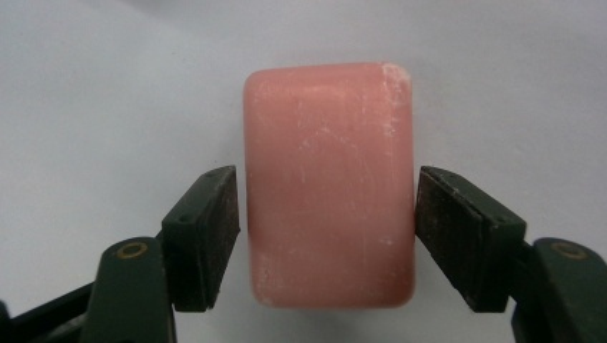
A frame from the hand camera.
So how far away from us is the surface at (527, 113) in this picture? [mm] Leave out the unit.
111

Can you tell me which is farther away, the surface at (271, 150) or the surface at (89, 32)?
surface at (89, 32)

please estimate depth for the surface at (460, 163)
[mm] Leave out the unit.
114

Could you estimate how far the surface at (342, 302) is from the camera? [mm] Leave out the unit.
81

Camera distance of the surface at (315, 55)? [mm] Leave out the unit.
118

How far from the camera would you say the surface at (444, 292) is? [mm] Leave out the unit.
115

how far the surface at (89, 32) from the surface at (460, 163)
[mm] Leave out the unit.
157

